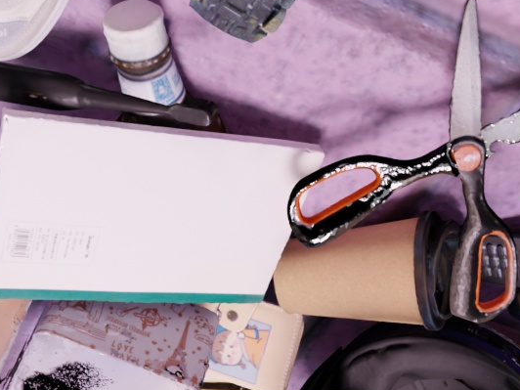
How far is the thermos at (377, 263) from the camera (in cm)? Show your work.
Edges: (278, 262), (450, 281)
Actual span parallel to the image plane: about 13.6 cm
Span in the image = sqrt((450 - 278)^2 + (281 - 262)^2) = 173 px
Focal length: about 900 px
Distance from the camera = focal length * actual span / span in the image = 900 * 13.6 / 173 = 70.8 cm
